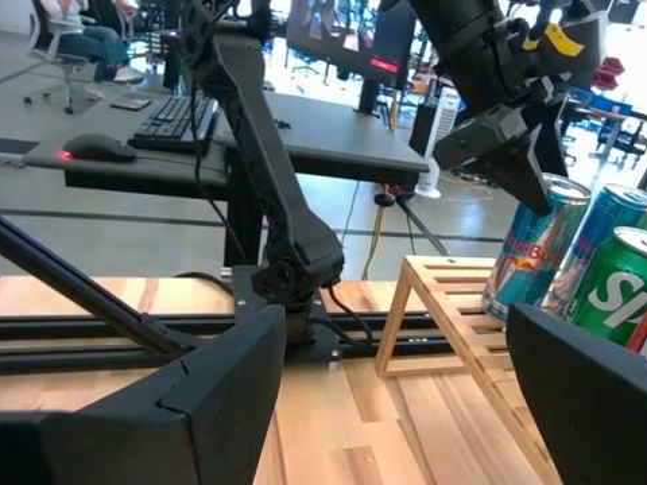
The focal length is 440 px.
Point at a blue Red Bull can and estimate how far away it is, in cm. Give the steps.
Pixel: (539, 236)
Endpoints: (499, 317), (566, 180)
Apparent span = √((566 − 499)² + (317 − 180)²) = 153 px
Physical span ≈ 13.3 cm
Distance = focal length × physical span ÷ apparent span = 440 × 13.3 ÷ 153 = 38.2 cm
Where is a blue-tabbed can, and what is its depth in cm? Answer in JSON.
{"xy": [626, 206], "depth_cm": 38.2}
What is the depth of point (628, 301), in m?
0.301
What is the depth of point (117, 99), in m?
1.152
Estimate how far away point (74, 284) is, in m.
0.418
